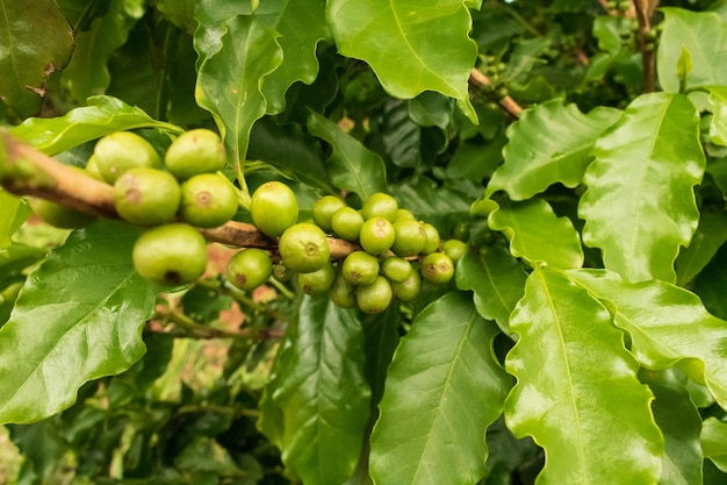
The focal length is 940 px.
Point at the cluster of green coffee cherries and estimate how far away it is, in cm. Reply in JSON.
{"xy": [275, 213], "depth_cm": 20.6}
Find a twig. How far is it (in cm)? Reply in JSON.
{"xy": [211, 330], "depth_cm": 40.1}
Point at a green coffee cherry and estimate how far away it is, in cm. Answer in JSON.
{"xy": [171, 254], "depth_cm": 17.8}
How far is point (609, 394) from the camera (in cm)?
21.1
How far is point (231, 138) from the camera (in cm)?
23.6
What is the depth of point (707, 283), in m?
0.276
